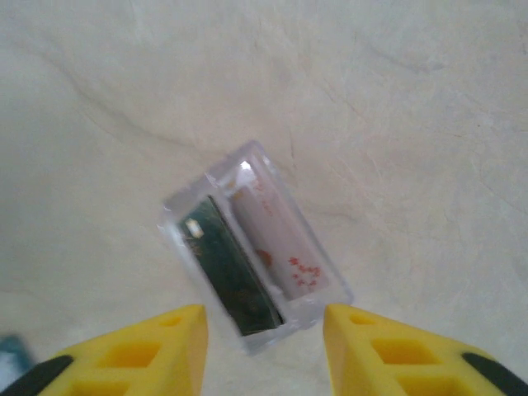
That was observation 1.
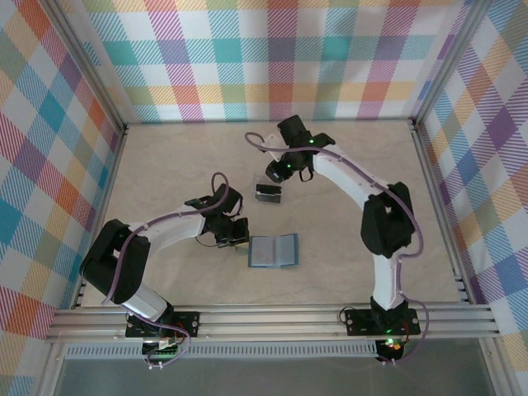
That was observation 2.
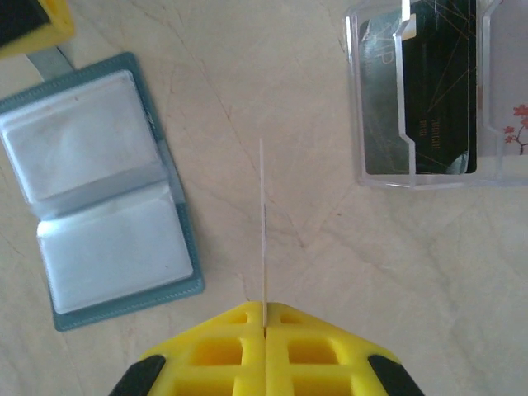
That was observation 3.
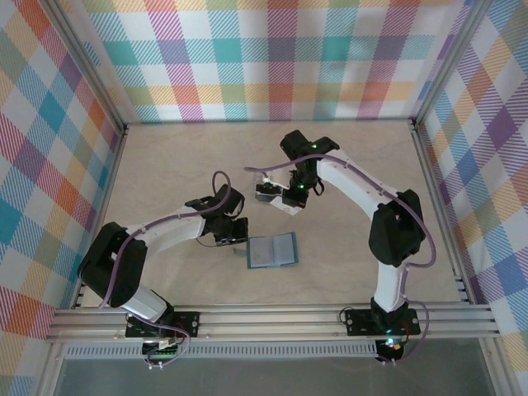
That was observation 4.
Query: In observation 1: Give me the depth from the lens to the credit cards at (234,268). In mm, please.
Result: approximately 187 millimeters
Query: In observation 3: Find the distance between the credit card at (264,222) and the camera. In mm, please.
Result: approximately 213 millimeters
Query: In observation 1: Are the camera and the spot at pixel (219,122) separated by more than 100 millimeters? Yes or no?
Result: yes
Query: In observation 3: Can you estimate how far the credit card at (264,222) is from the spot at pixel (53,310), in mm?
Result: approximately 146 millimeters
